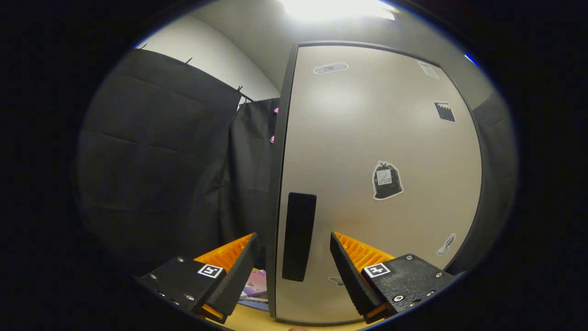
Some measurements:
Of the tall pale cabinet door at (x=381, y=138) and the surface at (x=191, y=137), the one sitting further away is the surface at (x=191, y=137).
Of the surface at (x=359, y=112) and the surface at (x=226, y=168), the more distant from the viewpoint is the surface at (x=226, y=168).
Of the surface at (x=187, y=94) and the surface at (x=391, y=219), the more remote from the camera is the surface at (x=187, y=94).
